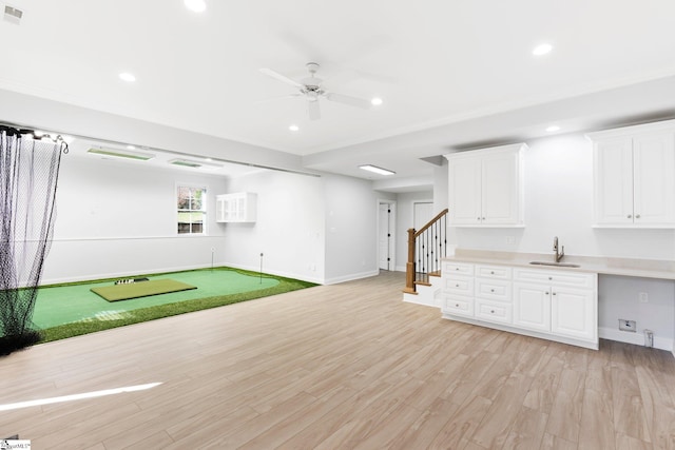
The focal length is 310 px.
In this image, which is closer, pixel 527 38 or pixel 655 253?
pixel 527 38

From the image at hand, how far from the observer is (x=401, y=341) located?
3.76 m

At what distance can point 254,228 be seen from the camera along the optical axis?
896cm

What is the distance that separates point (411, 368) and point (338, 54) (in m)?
3.03

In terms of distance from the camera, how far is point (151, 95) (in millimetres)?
3594

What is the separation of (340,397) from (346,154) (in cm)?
401

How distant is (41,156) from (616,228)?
791 cm

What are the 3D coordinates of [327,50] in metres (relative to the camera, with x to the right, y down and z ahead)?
(-0.09, -1.51, 2.68)

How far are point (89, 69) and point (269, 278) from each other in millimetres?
5596

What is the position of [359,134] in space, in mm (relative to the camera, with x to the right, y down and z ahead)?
(353, -1481, 5078)

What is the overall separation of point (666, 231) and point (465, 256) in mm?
2228

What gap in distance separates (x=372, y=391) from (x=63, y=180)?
8.11 metres

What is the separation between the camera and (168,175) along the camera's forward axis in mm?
8625

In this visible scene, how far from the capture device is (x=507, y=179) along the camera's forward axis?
4.22 m

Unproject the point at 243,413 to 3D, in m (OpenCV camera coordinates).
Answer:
(-0.71, 1.42, 2.35)

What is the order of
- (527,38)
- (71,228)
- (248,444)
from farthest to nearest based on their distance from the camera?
(71,228), (527,38), (248,444)

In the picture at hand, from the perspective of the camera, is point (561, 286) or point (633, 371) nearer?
point (633, 371)

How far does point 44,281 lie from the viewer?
22.0 feet

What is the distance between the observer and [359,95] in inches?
142

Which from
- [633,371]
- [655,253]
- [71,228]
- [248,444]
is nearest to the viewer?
[248,444]

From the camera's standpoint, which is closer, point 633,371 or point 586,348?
point 633,371

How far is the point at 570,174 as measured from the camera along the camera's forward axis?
406 centimetres

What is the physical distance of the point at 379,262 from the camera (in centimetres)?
901
